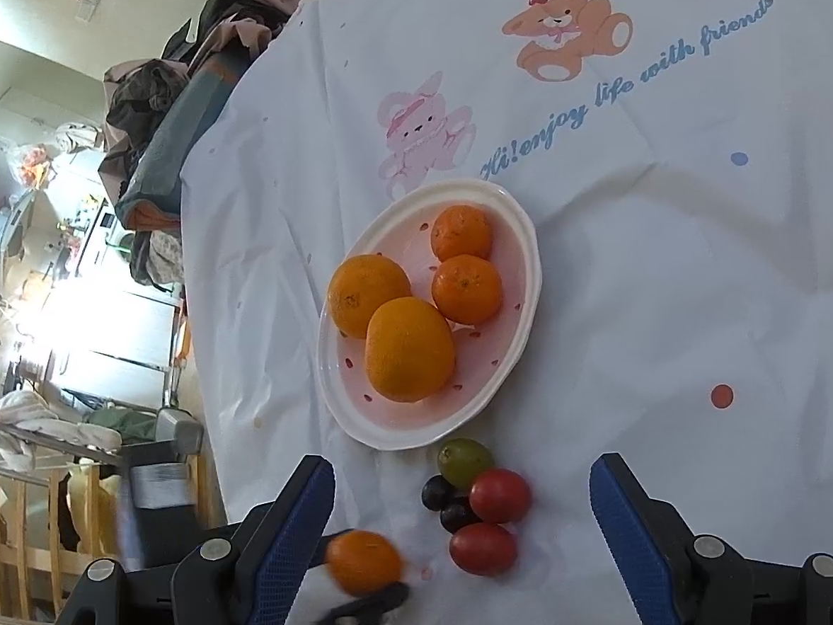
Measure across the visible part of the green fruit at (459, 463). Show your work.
Physical span ≈ 2.8 cm
Edge pixels: (445, 478), (480, 443)
Span in the image = sqrt((480 - 445)^2 + (478 - 443)^2) = 49 px
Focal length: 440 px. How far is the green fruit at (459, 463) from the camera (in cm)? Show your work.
Depth = focal length * physical span / span in the image = 440 * 2.8 / 49 = 25.1 cm
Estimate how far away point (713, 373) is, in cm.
17.7
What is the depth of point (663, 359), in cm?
19.6
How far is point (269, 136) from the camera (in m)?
0.558
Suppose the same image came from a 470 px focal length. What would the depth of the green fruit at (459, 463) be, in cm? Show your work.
Depth = focal length * physical span / span in the image = 470 * 2.8 / 49 = 26.9 cm
